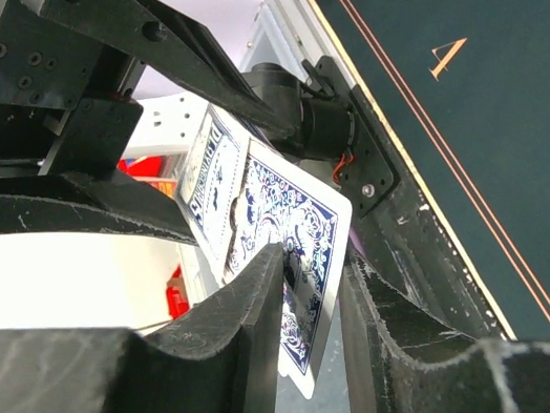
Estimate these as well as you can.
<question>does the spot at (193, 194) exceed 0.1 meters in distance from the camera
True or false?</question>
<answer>true</answer>
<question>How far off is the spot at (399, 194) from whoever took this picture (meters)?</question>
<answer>0.446 meters</answer>
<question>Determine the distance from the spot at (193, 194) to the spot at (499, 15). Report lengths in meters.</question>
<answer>0.295 meters</answer>
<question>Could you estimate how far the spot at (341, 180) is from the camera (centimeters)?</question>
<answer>51.2 centimeters</answer>
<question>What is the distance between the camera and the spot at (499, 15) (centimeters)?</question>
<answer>35.1 centimeters</answer>
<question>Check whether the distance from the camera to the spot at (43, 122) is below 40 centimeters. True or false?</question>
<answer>true</answer>
